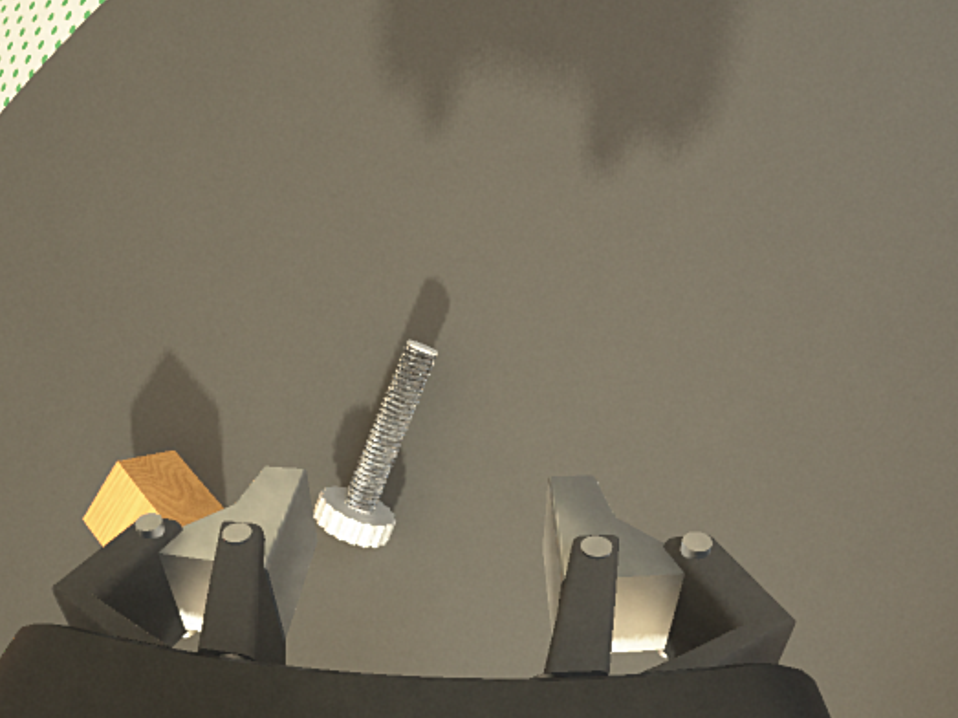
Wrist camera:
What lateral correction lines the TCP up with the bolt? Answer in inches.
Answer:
I'd say 1.0 inches to the left.
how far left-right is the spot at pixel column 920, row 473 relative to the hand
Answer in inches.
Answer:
I'd say 5.5 inches to the right.
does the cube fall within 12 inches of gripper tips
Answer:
yes
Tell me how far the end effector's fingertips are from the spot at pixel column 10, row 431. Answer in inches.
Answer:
I estimate 9.5 inches.
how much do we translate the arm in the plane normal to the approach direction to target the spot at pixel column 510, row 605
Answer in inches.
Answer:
Move 0.7 inches to the right and 3.1 inches down to align with the spot at pixel column 510, row 605.
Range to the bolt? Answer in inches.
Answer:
7.3 inches, roughly.
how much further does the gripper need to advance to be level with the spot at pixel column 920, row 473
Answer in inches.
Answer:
About 1.7 inches.
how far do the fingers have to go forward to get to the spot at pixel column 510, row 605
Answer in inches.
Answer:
Roughly 2.0 inches ahead of the tips.
